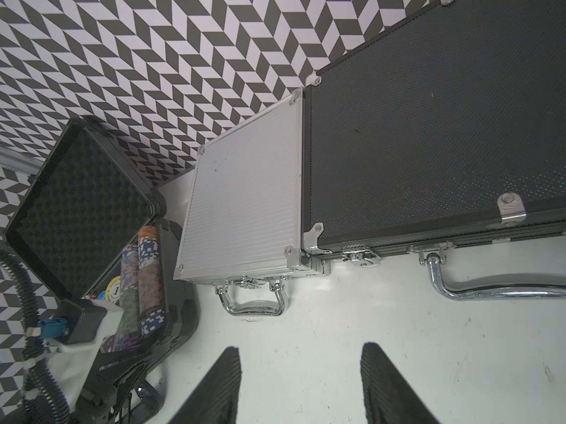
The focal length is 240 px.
Tell me the sideways distance I'd have to cover to line up with the chrome handle seen at (262, 308). Measure in mm.
Answer:
left: 14 mm
Tell me the sideways distance I'd have to cover to line up with the large ribbed black case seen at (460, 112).
[1] left: 140 mm
[2] right: 140 mm
Answer:
[2] right: 140 mm
What advance is still needed to bring the fingertips level with the large ribbed black case?
[1] 133 mm
[2] 70 mm
[3] 253 mm
[4] 37 mm
Answer:
[1] 133 mm
How deep is the chrome handle seen at (262, 308) relative to the fingertips, in the gripper's pointing direction?
[1] 83 mm
[2] 141 mm
Answer:
[2] 141 mm
